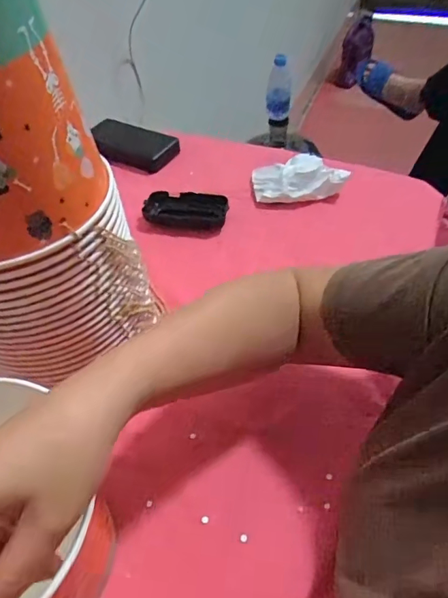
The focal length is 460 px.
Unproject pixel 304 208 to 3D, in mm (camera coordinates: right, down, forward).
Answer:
(110, -125, 632)

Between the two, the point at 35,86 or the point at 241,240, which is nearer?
the point at 35,86

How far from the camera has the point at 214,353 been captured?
11.98 inches

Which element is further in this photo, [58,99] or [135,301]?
[135,301]

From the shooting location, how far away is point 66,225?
0.982 feet

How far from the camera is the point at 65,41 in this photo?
432 millimetres

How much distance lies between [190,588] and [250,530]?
0.061m

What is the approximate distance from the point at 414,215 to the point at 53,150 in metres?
0.559

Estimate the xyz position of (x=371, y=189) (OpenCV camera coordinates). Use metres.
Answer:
(0.202, -0.150, 0.629)

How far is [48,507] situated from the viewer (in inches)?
8.23

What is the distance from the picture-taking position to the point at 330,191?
0.621 m

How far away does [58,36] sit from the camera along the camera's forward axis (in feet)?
1.399

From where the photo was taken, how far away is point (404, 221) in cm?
68.3

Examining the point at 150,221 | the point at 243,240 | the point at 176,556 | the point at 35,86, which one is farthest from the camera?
the point at 243,240

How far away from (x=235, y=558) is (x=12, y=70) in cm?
36.2

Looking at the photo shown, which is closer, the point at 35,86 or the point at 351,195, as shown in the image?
the point at 35,86

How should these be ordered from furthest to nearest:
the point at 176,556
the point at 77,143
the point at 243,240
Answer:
the point at 243,240 > the point at 176,556 > the point at 77,143

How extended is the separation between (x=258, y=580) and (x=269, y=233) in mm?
442

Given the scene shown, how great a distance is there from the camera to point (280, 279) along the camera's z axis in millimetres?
366

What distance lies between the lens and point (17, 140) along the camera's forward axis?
0.257 metres

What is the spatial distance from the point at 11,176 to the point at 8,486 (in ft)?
0.553

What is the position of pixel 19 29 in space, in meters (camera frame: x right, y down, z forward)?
(-0.108, -0.142, 0.242)

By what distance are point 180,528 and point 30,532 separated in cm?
18.6
